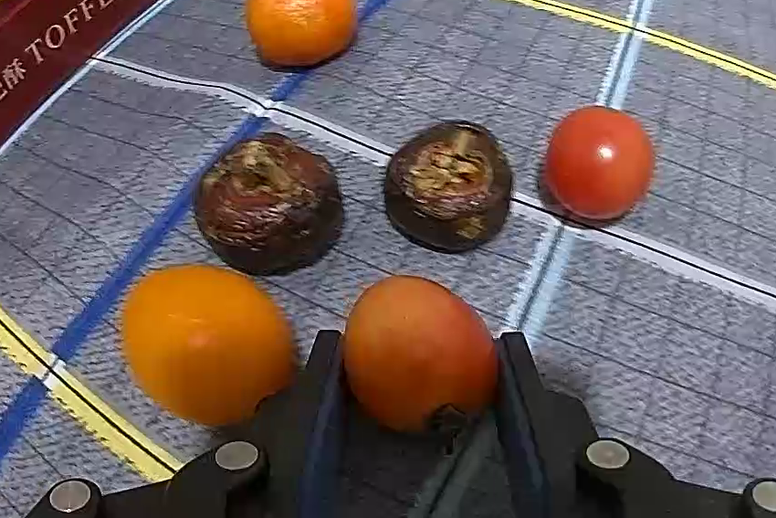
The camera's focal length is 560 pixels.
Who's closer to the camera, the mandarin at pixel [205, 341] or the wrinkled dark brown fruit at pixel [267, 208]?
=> the mandarin
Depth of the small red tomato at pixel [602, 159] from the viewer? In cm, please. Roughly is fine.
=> about 14 cm
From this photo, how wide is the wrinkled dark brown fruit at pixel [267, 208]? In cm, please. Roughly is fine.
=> about 4 cm
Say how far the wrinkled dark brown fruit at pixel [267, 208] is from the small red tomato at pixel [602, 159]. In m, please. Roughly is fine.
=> about 0.08 m
